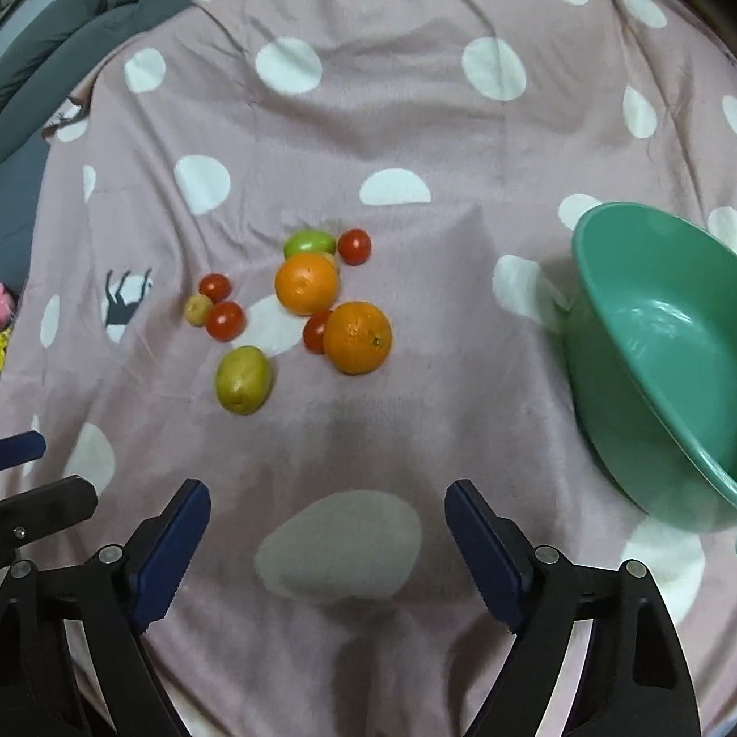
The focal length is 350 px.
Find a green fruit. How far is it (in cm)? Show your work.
Pixel: (245, 372)
Edges: (232, 412), (254, 346)
Span in the image = √((254 - 232)² + (412 - 346)²) = 70 px
True span ≈ 4.2 cm
Distance from the camera = focal length × true span / span in the image = 350 × 4.2 / 70 = 21.0 cm
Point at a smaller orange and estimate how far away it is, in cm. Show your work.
Pixel: (359, 331)
Edges: (358, 301), (358, 374)
Span in the image = 374 - 301 = 73 px
True span ≈ 4.2 cm
Distance from the camera = focal length × true span / span in the image = 350 × 4.2 / 73 = 20.1 cm
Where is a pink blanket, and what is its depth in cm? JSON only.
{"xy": [463, 131], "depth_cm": 25.2}
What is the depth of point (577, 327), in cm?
12.9
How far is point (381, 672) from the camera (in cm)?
10.9
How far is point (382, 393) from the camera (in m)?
0.20
